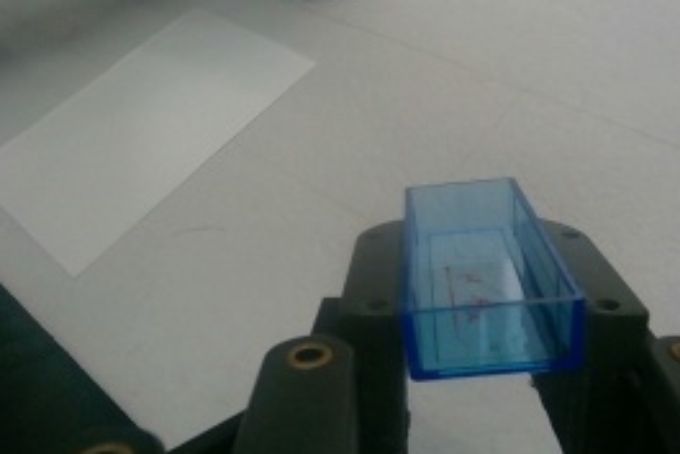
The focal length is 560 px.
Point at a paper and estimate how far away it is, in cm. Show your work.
Location: (144, 134)
Edges: (22, 224), (243, 28)
Apparent size = √((243 - 22)² + (224 - 28)²) = 295 px
True size ≈ 14.7 cm
Depth = focal length × true size / apparent size = 560 × 14.7 / 295 = 27.9 cm
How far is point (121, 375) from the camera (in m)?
0.20
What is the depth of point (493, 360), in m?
0.07
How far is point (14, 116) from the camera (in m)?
0.29
